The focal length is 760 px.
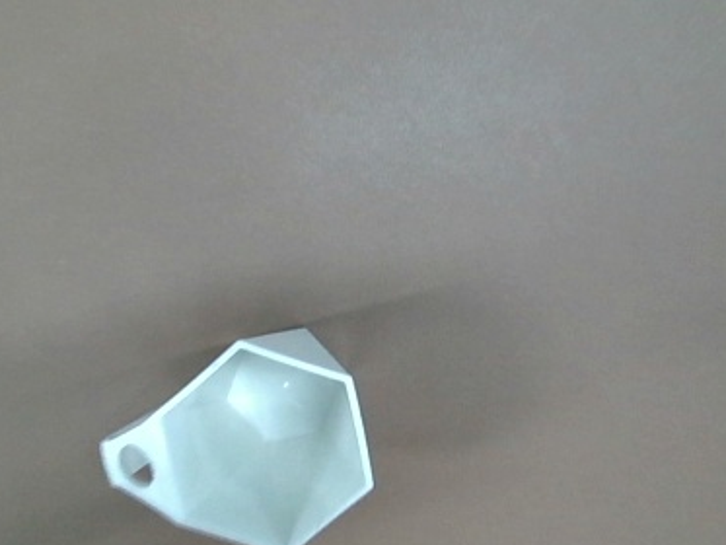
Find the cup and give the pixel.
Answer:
(259, 450)

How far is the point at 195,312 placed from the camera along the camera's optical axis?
0.371 metres

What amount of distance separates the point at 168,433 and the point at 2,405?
125 mm

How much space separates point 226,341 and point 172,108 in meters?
0.115

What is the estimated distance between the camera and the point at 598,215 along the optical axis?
0.365m

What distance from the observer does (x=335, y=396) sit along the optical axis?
14.19 inches

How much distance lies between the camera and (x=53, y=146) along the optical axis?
1.191 ft

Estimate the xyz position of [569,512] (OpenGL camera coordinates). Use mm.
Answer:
(106, -124, -381)

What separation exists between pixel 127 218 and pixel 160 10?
3.88 inches

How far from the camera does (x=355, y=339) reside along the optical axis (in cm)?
37.2

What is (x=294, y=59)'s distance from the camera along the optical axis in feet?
1.176

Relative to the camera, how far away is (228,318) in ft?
1.217

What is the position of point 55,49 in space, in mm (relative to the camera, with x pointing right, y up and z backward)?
(-145, 104, -358)

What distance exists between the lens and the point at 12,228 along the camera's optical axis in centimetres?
36.7

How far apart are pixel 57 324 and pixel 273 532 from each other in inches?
6.25

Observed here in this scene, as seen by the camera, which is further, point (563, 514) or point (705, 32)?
point (563, 514)
